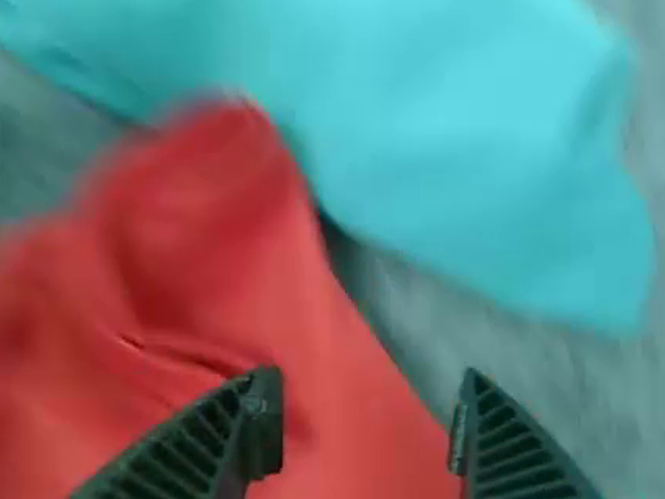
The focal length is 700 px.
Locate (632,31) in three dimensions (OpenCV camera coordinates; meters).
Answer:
(0.118, -0.085, 0.280)

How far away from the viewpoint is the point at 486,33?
0.208 m

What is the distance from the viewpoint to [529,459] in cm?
10.2

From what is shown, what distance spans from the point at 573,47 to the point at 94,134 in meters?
0.151

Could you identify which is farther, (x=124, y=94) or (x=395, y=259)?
(x=395, y=259)

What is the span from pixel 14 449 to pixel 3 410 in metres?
0.011

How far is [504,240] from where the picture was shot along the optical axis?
218 mm

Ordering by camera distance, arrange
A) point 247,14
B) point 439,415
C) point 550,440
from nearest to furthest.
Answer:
point 550,440 → point 247,14 → point 439,415

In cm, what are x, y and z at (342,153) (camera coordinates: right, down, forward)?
(0.3, -2.8, 20.8)

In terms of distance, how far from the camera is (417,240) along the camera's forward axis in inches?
8.64

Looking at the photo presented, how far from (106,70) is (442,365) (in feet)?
0.460

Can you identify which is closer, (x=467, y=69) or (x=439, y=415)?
(x=467, y=69)

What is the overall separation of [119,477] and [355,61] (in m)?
0.142

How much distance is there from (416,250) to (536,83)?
6.0 cm

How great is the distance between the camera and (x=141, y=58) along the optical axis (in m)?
0.200

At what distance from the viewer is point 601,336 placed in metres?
0.250

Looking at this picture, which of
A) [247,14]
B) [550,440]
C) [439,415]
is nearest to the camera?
[550,440]

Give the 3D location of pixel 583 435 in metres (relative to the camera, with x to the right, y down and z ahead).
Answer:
(0.087, 0.065, 0.242)

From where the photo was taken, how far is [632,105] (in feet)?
0.897

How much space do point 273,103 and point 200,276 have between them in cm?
5.4

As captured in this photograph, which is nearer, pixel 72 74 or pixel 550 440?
pixel 550 440

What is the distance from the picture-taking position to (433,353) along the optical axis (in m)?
0.237

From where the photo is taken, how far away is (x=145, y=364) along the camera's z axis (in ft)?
0.651
